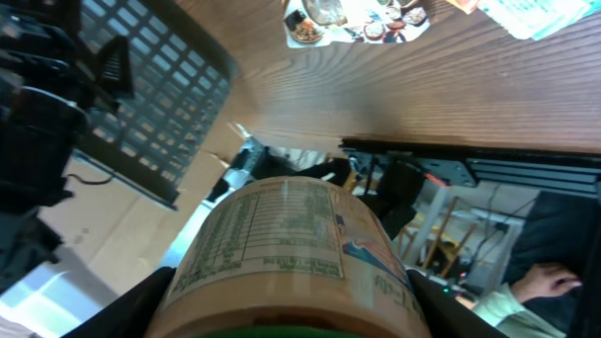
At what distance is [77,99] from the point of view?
0.305 metres

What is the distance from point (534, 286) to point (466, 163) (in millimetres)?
840

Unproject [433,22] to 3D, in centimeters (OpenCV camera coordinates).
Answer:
(12.1, -13.4, 29.4)

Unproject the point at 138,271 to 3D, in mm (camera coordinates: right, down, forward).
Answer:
(-519, 328, 1011)

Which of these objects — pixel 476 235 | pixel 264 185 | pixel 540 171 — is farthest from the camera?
pixel 476 235

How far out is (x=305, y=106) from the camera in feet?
1.894

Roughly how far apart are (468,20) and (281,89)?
34.5 centimetres

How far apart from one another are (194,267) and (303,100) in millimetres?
510

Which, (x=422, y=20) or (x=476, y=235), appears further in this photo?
(x=476, y=235)

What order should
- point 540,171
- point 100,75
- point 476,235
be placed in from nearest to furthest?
point 100,75, point 540,171, point 476,235

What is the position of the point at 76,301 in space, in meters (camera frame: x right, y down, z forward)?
(-0.216, 0.128, 0.301)

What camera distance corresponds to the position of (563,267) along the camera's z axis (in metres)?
0.940

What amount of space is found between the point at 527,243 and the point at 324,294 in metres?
1.277

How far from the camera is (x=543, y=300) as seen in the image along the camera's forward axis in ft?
3.310

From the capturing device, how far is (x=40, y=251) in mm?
283

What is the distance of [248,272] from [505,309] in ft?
4.531

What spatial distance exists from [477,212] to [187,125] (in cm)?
216.5

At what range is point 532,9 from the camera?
0.215 m

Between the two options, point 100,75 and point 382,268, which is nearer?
point 382,268

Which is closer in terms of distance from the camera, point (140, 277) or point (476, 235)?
point (140, 277)

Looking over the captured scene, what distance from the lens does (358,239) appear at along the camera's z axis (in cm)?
7.8

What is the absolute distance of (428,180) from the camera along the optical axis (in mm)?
510

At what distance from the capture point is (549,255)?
3.243ft
